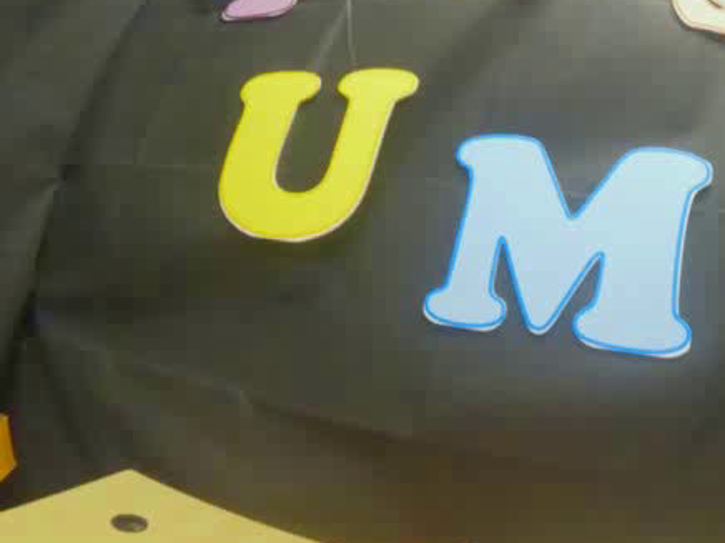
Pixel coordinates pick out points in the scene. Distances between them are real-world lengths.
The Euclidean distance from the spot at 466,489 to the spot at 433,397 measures 13.7cm.
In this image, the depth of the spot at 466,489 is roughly 60.9cm.
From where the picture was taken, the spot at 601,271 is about 58.3cm away.
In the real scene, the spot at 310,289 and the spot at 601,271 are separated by 38.2cm, point to point.
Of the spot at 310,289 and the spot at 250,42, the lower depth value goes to the spot at 310,289.
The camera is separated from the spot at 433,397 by 63.9cm.
